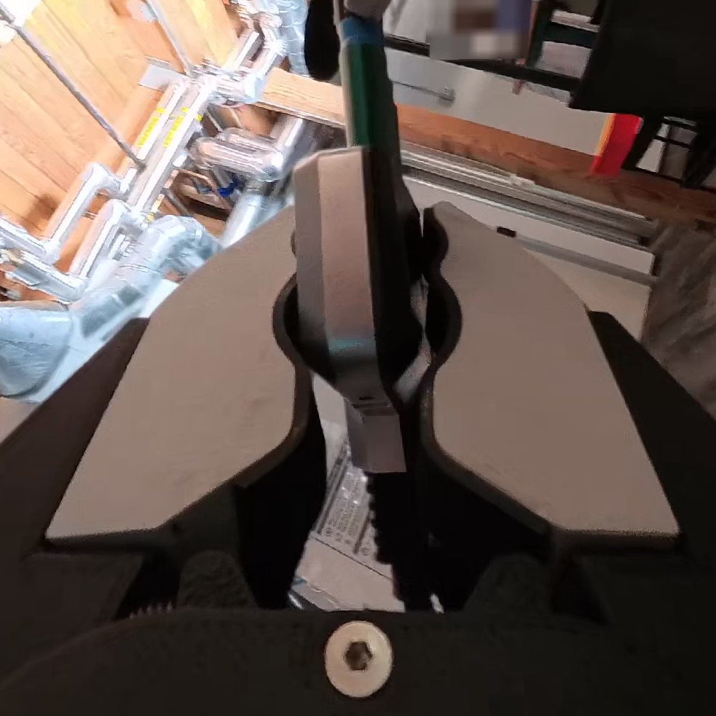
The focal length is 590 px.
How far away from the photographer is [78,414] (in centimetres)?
8.1

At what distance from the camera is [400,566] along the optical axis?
11.7cm

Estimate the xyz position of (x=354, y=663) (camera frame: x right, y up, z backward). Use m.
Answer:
(0.000, -0.026, -0.058)

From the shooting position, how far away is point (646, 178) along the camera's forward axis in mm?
2846

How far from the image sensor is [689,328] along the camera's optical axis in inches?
124.23

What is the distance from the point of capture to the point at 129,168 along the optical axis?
3.10 meters

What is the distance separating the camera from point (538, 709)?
53 mm

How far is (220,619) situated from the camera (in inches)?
2.31

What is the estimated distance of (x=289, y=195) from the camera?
13.323 ft

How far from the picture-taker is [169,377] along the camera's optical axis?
0.280 ft
